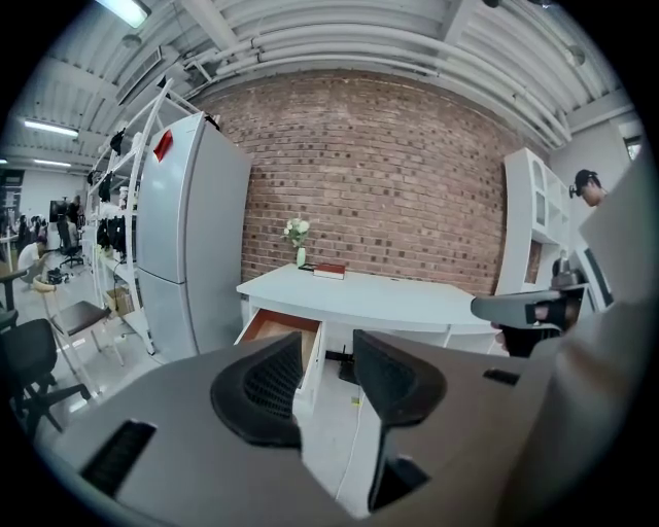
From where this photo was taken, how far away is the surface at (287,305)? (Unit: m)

0.564

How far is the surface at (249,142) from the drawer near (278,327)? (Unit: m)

1.345

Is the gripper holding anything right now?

No, the black jaws are open with nothing held between them.

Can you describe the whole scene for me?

This is an indoor workspace with a brick wall, exposed white pipes on the ceiling and a white desk with an open drawer. A vase of flowers and a red item sit on the desk, and a tall silver-grey refrigerator stands to its left. Shelves and chairs are farther left, and a person in a dark cap is by a white cabinet on the right.

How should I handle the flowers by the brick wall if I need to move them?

Hold the vase steady around its body and keep it upright so it doesn't tip over.

